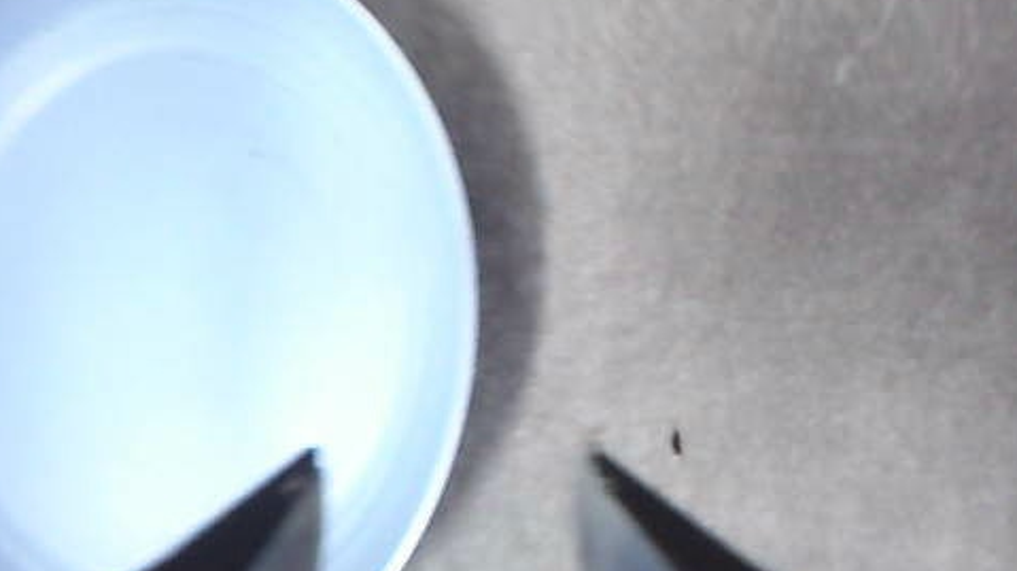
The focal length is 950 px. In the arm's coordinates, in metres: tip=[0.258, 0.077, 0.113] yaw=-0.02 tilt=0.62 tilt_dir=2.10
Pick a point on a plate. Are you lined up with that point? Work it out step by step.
Plate: pixel (141, 247)
Going straight down, the gripper lands at: (607, 479)
Gap right in the picture ≈ -0.128 m
Gap up in the picture ≈ 0.059 m
Picture right, in the arm's axes = (cos(yaw), sin(yaw)) = (cos(-0.02), sin(-0.02)) = (1.000, -0.020)
Picture up, in the arm's axes = (-sin(yaw), cos(yaw)) = (0.020, 1.000)
Move = gap right × picture right + gap up × picture up = -0.128 × (1.000, -0.020) + 0.059 × (0.020, 1.000) = (-0.127, 0.062) m
New position = tip + move = (0.258, 0.077) + (-0.127, 0.062) = (0.131, 0.139) m
Length of the move = √((-0.127)² + 0.062²) = 0.141 m
Lined up (within 0.02 m)? 0.141 ≥ 0.02, so no
